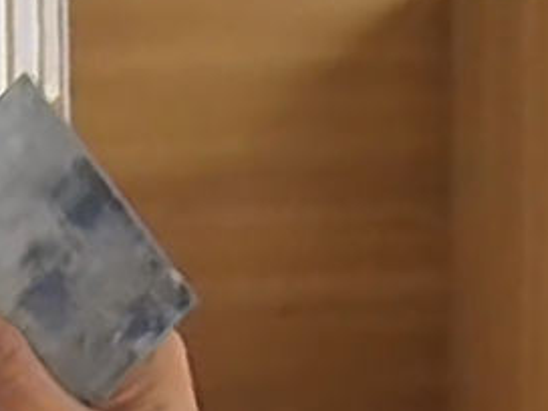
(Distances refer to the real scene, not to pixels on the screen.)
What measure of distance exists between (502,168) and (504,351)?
33.9 centimetres

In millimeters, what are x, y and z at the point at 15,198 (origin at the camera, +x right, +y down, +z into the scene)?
(-90, -2, 404)

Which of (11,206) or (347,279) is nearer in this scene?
(11,206)

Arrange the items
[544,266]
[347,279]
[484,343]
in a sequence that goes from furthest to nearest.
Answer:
1. [347,279]
2. [484,343]
3. [544,266]

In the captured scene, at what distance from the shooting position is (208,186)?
2318mm

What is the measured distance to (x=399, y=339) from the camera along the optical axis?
230.5 centimetres

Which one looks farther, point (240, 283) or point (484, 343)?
point (240, 283)

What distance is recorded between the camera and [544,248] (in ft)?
6.032

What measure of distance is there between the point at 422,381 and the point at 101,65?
0.878 meters

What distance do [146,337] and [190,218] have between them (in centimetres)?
195.6

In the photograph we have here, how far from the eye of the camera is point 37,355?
399 millimetres

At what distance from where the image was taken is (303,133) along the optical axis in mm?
2204

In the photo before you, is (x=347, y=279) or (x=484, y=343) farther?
(x=347, y=279)

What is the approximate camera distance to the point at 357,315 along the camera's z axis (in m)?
2.316

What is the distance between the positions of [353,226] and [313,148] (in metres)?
0.176

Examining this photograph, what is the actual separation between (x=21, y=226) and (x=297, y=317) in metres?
1.971

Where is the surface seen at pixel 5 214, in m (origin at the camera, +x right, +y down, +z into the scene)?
(-0.094, 0.003, 0.404)

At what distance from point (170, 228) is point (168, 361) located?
6.527ft

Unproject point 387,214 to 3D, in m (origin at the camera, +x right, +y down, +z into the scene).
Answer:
(0.213, 0.016, 2.212)

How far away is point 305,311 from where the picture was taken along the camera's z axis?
234.7 cm

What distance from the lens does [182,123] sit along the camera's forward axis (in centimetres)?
226.3

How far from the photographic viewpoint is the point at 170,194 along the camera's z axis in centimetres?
235.4

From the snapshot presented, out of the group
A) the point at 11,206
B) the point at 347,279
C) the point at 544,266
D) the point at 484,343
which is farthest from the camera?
the point at 347,279
